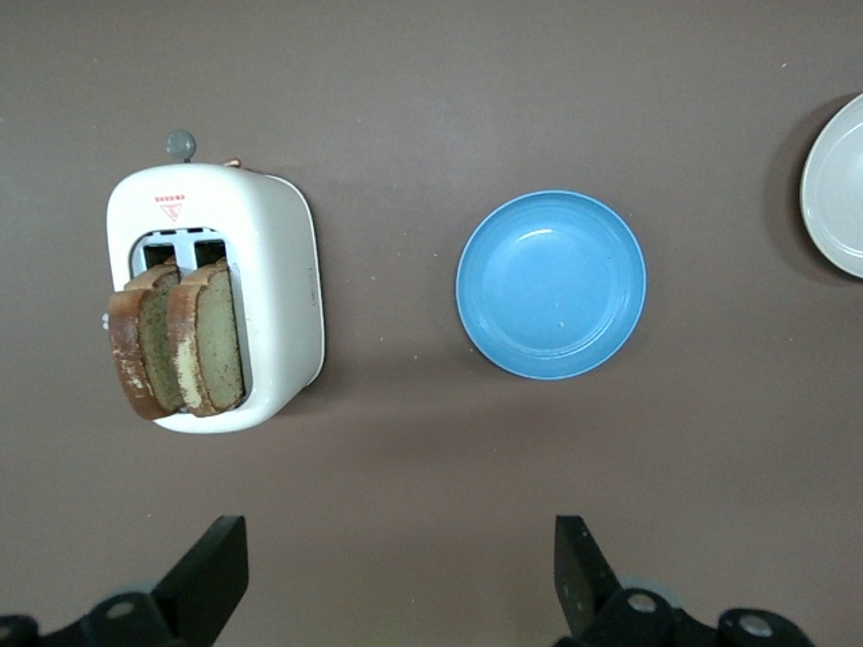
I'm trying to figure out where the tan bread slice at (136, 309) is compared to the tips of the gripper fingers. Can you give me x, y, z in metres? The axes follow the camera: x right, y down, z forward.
(-0.195, -0.076, 0.193)
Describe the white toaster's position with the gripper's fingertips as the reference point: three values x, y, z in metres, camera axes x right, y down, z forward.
(-0.177, -0.151, 0.242)
